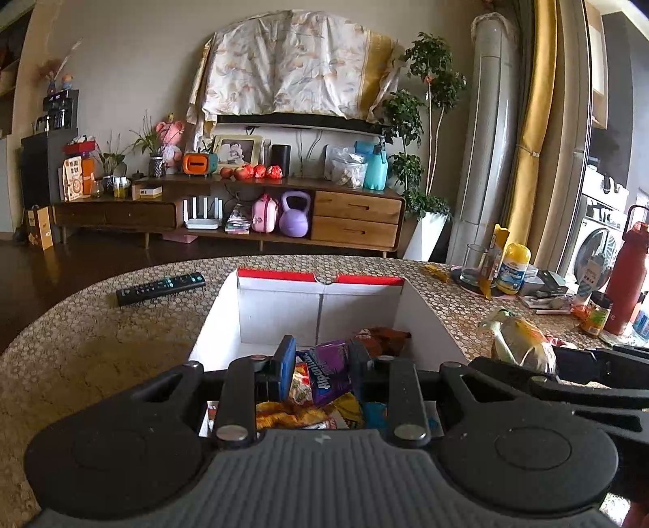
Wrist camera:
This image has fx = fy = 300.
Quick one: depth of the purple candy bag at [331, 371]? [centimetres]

Around 12.4 centimetres

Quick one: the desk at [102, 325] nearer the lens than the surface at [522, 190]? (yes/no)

Yes

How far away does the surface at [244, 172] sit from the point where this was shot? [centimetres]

Around 162.4 centimetres

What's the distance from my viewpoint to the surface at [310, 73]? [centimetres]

Around 147.9 centimetres

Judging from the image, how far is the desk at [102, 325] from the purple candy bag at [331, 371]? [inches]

Around 15.7 inches

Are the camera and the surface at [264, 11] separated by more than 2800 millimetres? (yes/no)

No

